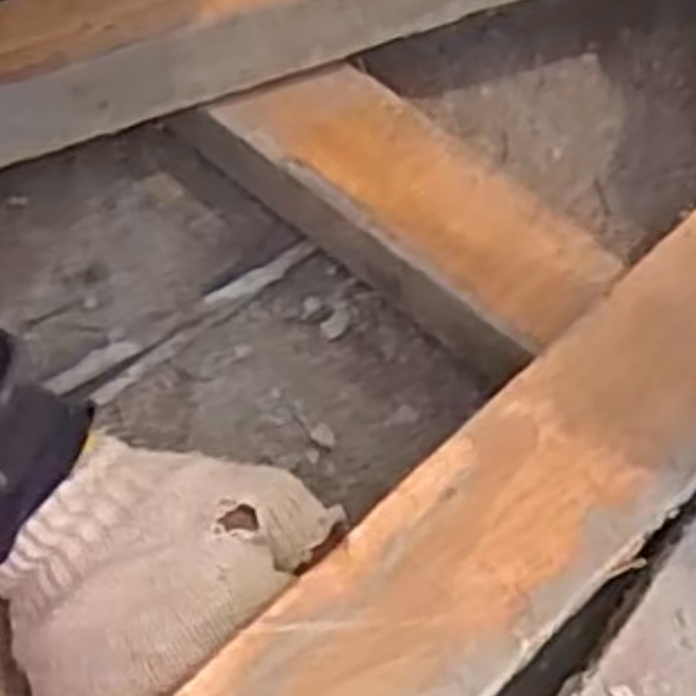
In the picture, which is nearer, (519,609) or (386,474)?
(519,609)

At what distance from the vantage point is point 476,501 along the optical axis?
1.221 feet

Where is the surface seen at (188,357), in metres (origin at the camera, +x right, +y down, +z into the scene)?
(-0.064, 0.004, 0.502)

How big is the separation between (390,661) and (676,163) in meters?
0.289

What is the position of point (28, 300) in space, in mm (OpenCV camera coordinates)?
(-132, -19, 513)

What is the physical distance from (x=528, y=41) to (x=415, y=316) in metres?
0.162

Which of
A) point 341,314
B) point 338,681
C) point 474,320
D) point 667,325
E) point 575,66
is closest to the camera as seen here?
point 338,681

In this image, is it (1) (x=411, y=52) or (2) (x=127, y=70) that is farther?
(1) (x=411, y=52)

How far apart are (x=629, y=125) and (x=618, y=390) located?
202 millimetres

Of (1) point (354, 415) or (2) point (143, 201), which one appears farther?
(2) point (143, 201)

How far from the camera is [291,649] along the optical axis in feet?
1.149

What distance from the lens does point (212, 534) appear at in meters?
0.391

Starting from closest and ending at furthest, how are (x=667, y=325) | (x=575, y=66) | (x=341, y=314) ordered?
1. (x=667, y=325)
2. (x=341, y=314)
3. (x=575, y=66)

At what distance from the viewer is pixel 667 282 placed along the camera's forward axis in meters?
0.412

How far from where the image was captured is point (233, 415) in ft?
1.611

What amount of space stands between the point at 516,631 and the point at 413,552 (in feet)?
0.116

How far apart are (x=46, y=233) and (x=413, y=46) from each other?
187 millimetres

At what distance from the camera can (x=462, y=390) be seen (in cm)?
49.5

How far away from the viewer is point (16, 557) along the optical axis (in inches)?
16.07

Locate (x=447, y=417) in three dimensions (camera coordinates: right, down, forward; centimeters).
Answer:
(3.8, 2.7, 49.2)

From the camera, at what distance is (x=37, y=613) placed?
414mm

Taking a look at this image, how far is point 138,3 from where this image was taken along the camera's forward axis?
0.491 m

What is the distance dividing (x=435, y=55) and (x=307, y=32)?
0.311 ft
